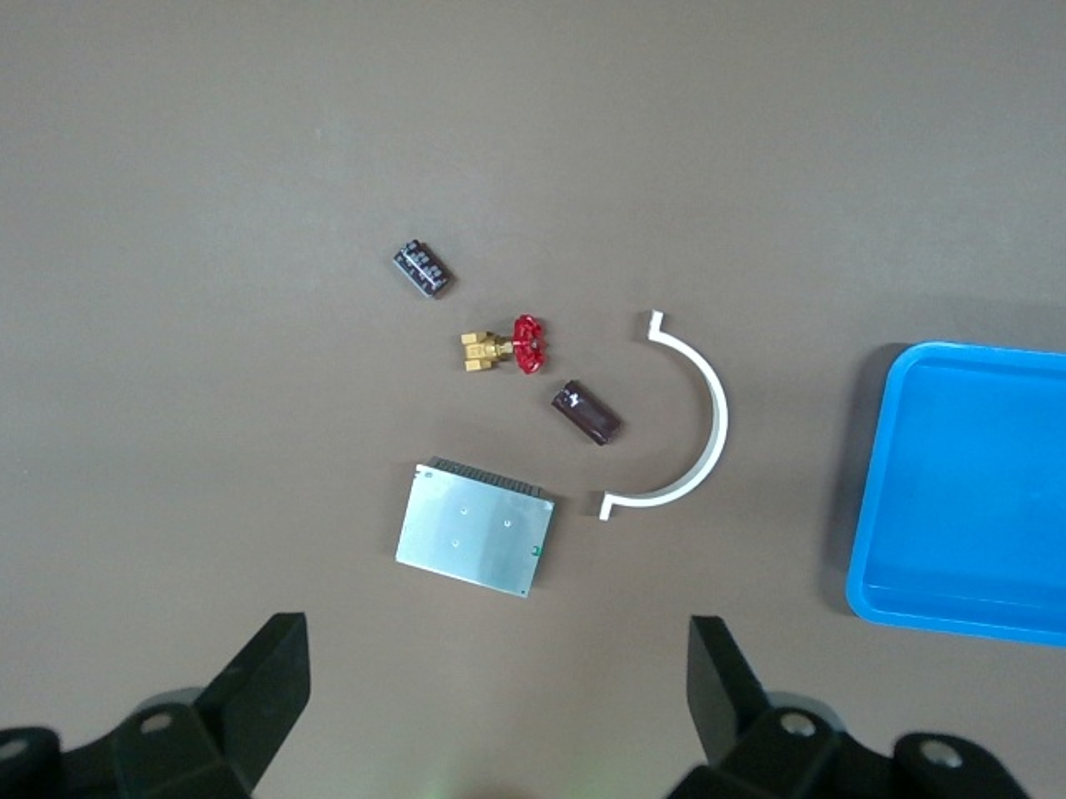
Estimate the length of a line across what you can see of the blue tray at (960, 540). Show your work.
Actual size ~ 26.2 cm
Opposite edges: (954, 632), (985, 347)
Apparent size = sqrt((985 - 954)**2 + (632 - 347)**2) = 287 px
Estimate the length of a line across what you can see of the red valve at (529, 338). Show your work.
Actual size ~ 5.1 cm
Opposite edges: (529, 315), (529, 373)
Apparent size = 373 - 315 = 58 px
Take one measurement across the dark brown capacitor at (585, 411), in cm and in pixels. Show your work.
Actual size ~ 6.4 cm
Opposite edges: (562, 390), (614, 437)
Apparent size = sqrt((614 - 562)**2 + (437 - 390)**2) = 70 px
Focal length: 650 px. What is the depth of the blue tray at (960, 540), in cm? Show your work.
Depth = focal length * actual size / apparent size = 650 * 26.2 / 287 = 59.3 cm
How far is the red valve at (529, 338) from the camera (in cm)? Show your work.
Depth = focal length * actual size / apparent size = 650 * 5.1 / 58 = 57.2 cm
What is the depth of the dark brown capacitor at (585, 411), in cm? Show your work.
Depth = focal length * actual size / apparent size = 650 * 6.4 / 70 = 59.4 cm
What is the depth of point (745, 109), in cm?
55.5
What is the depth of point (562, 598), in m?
0.641
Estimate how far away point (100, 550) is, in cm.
66.6
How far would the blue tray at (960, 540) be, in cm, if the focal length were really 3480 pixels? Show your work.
Depth = focal length * actual size / apparent size = 3480 * 26.2 / 287 = 317.7 cm
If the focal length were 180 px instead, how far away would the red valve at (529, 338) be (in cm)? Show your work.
Depth = focal length * actual size / apparent size = 180 * 5.1 / 58 = 15.8 cm
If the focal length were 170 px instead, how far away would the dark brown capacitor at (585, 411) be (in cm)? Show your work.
Depth = focal length * actual size / apparent size = 170 * 6.4 / 70 = 15.5 cm
